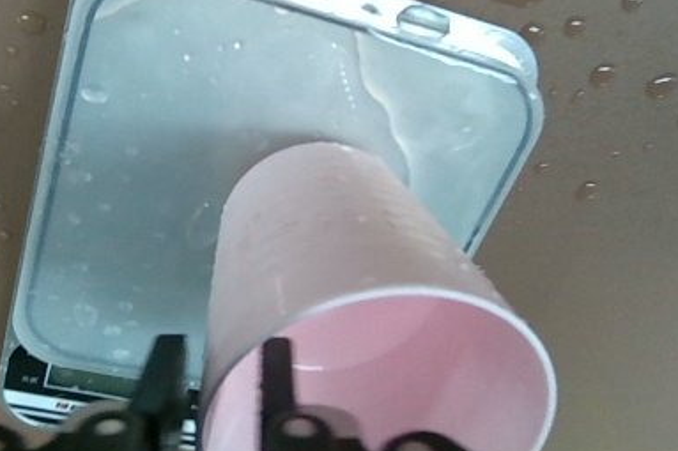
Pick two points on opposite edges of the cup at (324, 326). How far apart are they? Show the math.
True size: about 6.2 cm
Edges: (206, 348), (498, 295)
Size in pixels = sqrt((498 - 206)^2 + (348 - 295)^2) = 297 px
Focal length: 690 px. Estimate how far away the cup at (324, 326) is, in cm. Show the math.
Distance from the camera = focal length * true size / size in pixels = 690 * 6.2 / 297 = 14.4 cm
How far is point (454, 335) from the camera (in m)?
0.181
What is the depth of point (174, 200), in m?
0.209
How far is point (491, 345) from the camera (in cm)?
16.6
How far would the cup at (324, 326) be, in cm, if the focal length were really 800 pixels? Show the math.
Distance from the camera = focal length * true size / size in pixels = 800 * 6.2 / 297 = 16.7 cm
